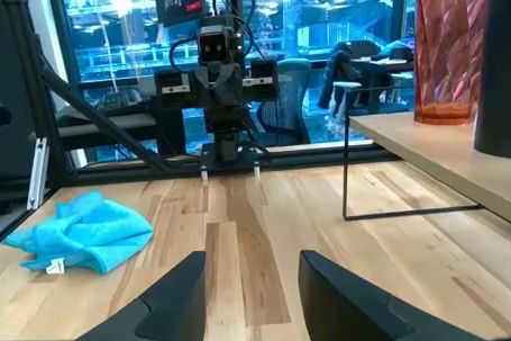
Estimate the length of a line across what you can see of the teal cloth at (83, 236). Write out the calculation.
Physical span: about 14.3 cm
Edge pixels: (33, 270), (127, 208)
Span in pixels = sqrt((127 - 33)^2 + (270 - 208)^2) = 113 px
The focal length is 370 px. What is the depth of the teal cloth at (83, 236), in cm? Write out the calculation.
Distance from the camera = focal length * physical span / span in pixels = 370 * 14.3 / 113 = 46.8 cm
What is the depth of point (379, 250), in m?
0.452
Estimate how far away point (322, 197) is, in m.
0.619
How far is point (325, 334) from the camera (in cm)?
8.5
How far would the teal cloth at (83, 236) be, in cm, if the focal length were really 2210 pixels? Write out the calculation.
Distance from the camera = focal length * physical span / span in pixels = 2210 * 14.3 / 113 = 279.7 cm
